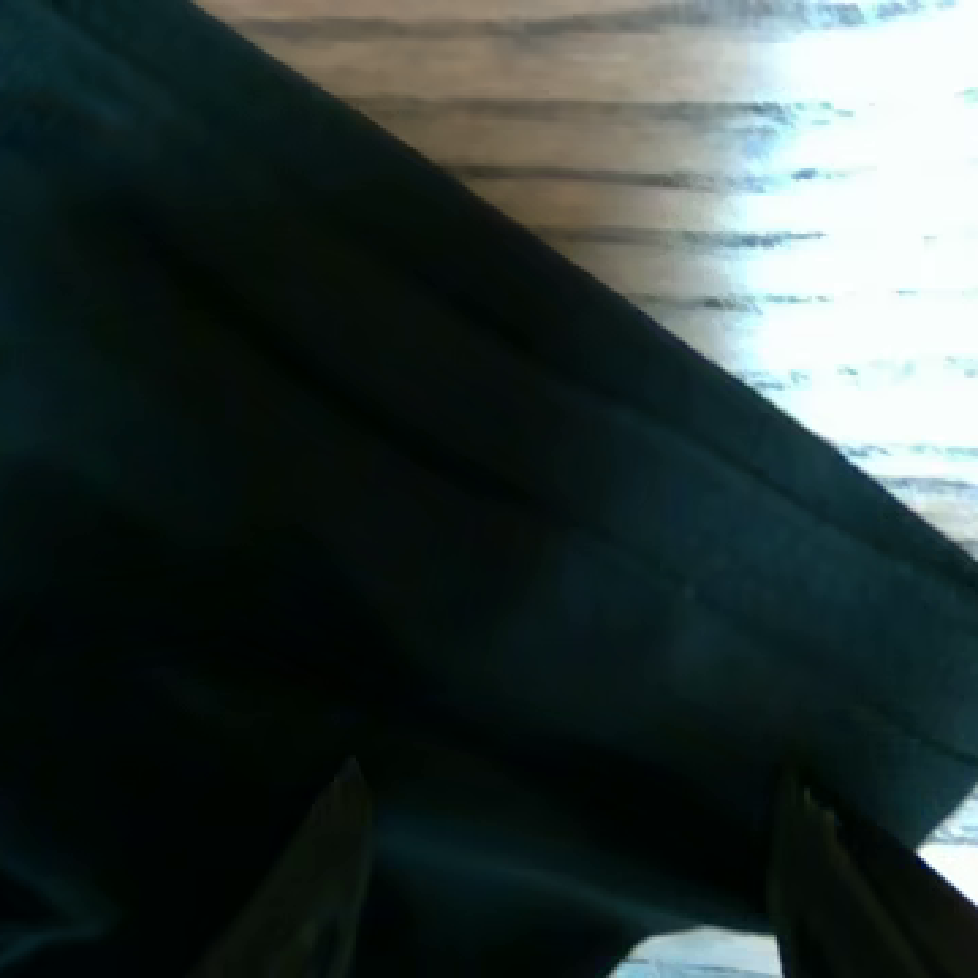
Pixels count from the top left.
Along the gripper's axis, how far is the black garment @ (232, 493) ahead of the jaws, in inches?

0.8 inches ahead.

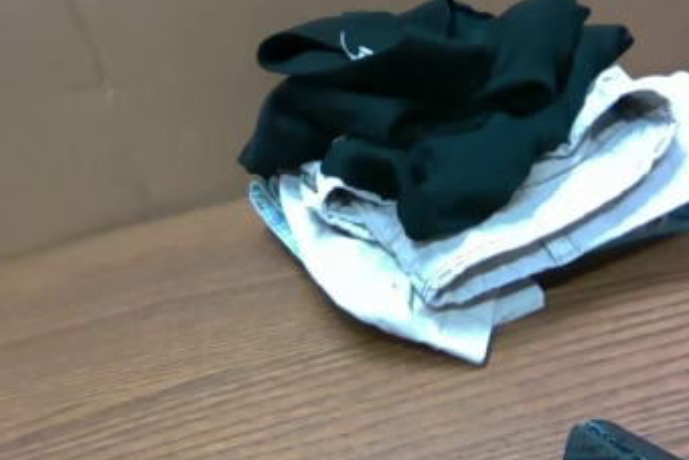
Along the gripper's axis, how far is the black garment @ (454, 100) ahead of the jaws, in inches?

12.3 inches ahead.

